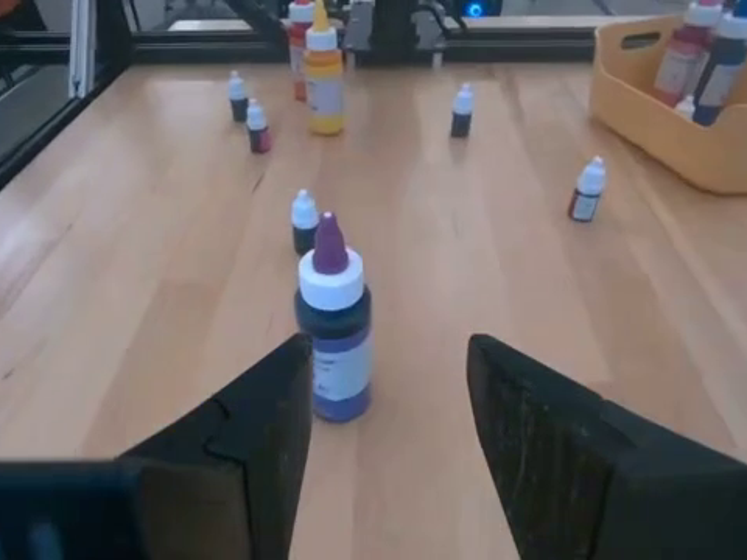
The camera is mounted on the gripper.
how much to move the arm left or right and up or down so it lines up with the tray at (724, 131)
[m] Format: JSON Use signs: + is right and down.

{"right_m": 0.255, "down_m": -0.028}

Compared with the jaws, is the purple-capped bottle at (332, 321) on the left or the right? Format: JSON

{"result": "left"}

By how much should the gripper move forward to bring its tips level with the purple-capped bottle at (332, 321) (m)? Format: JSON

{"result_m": 0.096}

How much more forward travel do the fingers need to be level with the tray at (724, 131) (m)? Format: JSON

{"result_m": 0.274}

